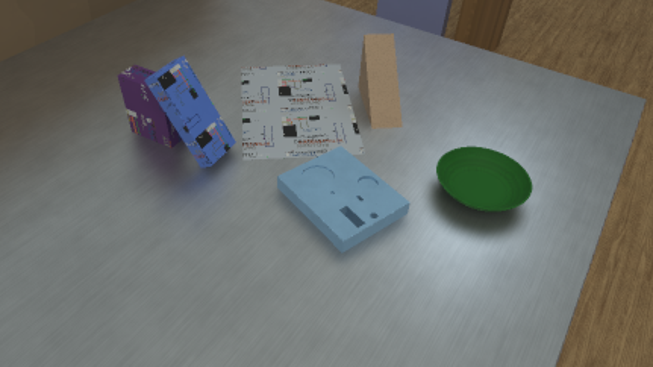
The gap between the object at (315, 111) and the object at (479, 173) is 4.9 inches.
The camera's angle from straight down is 46°.
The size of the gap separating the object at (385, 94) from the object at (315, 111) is 0.9 inches.
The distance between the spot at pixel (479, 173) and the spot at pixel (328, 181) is 10.1 inches.
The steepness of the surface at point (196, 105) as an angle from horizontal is 58°.
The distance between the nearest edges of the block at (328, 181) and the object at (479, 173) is 2.4 inches.
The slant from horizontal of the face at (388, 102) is 40°.
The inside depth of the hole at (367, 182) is 0.2 inches.
